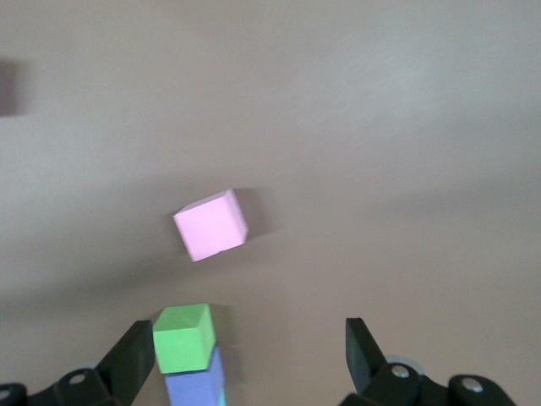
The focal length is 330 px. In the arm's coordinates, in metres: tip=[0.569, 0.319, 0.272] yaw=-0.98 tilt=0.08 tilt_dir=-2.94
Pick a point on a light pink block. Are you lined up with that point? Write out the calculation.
Light pink block: at (211, 224)
Spot straight below the gripper: (268, 210)
Error right in the picture ≈ -0.063 m
Error up in the picture ≈ -0.004 m
Picture right, in the arm's axes = (cos(yaw), sin(yaw)) = (cos(-0.98), sin(-0.98)) = (0.557, -0.830)
Picture up, in the arm's axes = (-sin(yaw), cos(yaw)) = (0.830, 0.557)
Move = error right * picture right + error up * picture up = -0.063 * (0.557, -0.830) + (-0.004) * (0.830, 0.557) = (-0.038, 0.050) m
Target = tip + move = (0.569, 0.319) + (-0.038, 0.050) = (0.531, 0.369) m
Length of the move = sqrt((-0.038)^2 + 0.050^2) = 0.063 m
Lined up (within 0.02 m)? 0.063 >= 0.02, so no
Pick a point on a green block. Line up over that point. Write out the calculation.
Green block: at (184, 337)
Spot straight below the gripper: (268, 210)
Error right in the picture ≈ -0.104 m
Error up in the picture ≈ -0.147 m
Picture right, in the arm's axes = (cos(yaw), sin(yaw)) = (cos(-0.98), sin(-0.98)) = (0.557, -0.830)
Picture up, in the arm's axes = (-sin(yaw), cos(yaw)) = (0.830, 0.557)
Move = error right * picture right + error up * picture up = -0.104 * (0.557, -0.830) + (-0.147) * (0.830, 0.557) = (-0.180, 0.004) m
Target = tip + move = (0.569, 0.319) + (-0.180, 0.004) = (0.389, 0.323) m
Length of the move = sqrt((-0.180)^2 + 0.004^2) = 0.180 m
Lined up already (within 0.02 m)? 0.180 >= 0.02, so no
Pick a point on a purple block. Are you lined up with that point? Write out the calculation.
Purple block: at (199, 388)
Spot straight below the gripper: (268, 210)
Error right in the picture ≈ -0.090 m
Error up in the picture ≈ -0.222 m
Picture right, in the arm's axes = (cos(yaw), sin(yaw)) = (cos(-0.98), sin(-0.98)) = (0.557, -0.830)
Picture up, in the arm's axes = (-sin(yaw), cos(yaw)) = (0.830, 0.557)
Move = error right * picture right + error up * picture up = -0.090 * (0.557, -0.830) + (-0.222) * (0.830, 0.557) = (-0.234, -0.049) m
Target = tip + move = (0.569, 0.319) + (-0.234, -0.049) = (0.335, 0.270) m
Length of the move = sqrt((-0.234)^2 + (-0.049)^2) = 0.239 m
Lined up (within 0.02 m)? 0.239 >= 0.02, so no
